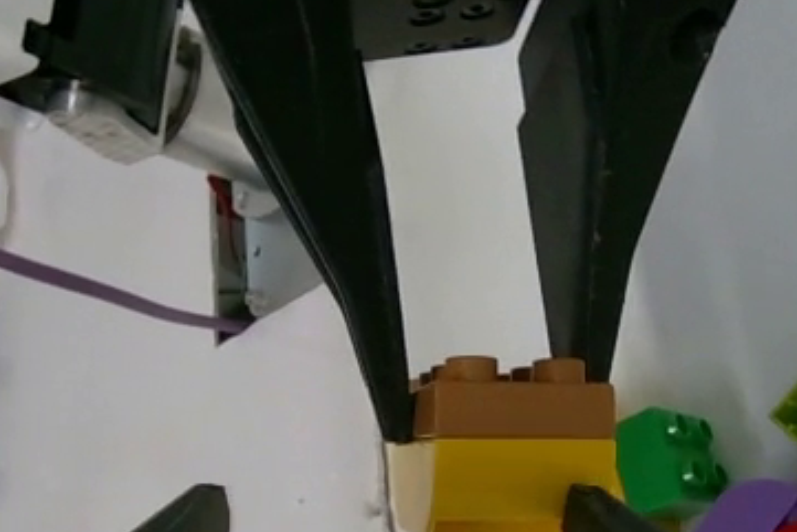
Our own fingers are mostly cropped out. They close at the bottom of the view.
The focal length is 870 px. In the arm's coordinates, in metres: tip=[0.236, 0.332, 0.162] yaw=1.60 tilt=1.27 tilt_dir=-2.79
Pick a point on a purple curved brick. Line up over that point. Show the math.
Purple curved brick: pixel (745, 515)
Spot straight below the gripper: (429, 511)
Offset right in the picture ≈ -0.003 m
Offset up in the picture ≈ 0.011 m
Picture right, in the arm's axes = (cos(yaw), sin(yaw)) = (cos(1.60), sin(1.60)) = (-0.029, 1.000)
Picture up, in the arm's axes = (-sin(yaw), cos(yaw)) = (-1.000, -0.029)
Move = offset right × picture right + offset up × picture up = -0.003 × (-0.029, 1.000) + 0.011 × (-1.000, -0.029) = (-0.011, -0.003) m
New position = tip + move = (0.236, 0.332) + (-0.011, -0.003) = (0.225, 0.329) m
Distance to move = √((-0.011)² + (-0.003)²) = 0.011 m
Already lined up (within 0.02 m)? 0.011 < 0.02, so yes
